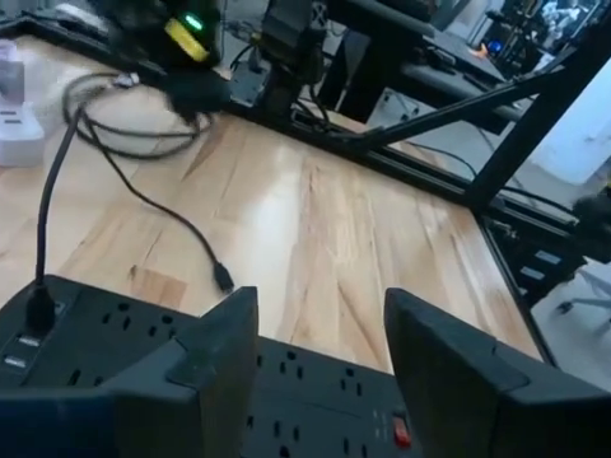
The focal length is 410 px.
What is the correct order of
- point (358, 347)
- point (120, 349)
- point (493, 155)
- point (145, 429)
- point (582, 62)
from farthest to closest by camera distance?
point (493, 155), point (582, 62), point (358, 347), point (120, 349), point (145, 429)

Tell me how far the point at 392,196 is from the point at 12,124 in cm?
47.6

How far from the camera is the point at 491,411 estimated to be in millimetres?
61

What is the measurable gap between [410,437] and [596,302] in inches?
102.37

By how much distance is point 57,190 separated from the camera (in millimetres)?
362

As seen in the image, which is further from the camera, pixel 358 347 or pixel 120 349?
pixel 358 347

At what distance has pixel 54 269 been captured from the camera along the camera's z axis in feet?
0.983

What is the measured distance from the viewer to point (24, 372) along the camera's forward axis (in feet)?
0.700

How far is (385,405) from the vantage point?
298mm

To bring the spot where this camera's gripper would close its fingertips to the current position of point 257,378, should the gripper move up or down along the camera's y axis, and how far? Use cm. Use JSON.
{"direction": "down", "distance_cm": 7.9}

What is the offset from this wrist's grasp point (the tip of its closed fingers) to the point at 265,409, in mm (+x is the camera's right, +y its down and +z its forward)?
(-30, 93, 147)

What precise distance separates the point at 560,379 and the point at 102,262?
0.328 m

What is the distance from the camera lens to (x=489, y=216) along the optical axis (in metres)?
0.708

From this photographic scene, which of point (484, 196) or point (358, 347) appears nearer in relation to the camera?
point (358, 347)

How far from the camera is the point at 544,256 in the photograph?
737 mm

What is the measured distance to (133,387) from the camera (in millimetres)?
56

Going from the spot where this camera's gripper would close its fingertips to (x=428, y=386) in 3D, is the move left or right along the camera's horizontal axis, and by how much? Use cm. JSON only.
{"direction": "right", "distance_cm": 1.9}

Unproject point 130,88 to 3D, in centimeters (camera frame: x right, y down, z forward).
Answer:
(-24.3, -19.5, 55.7)

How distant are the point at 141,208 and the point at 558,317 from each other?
2.411m

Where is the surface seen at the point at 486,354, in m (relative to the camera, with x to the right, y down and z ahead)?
(0.030, 0.021, 0.070)

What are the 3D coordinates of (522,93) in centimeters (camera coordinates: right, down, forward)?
(30.4, -19.1, 59.3)

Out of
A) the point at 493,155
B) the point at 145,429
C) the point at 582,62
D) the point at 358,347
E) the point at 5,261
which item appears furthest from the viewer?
the point at 493,155

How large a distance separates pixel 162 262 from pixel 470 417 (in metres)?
0.318

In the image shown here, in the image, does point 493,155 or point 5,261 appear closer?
point 5,261

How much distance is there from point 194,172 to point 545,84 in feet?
1.609

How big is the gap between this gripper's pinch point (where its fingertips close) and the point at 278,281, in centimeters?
28.2

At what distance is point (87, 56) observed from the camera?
0.573 metres
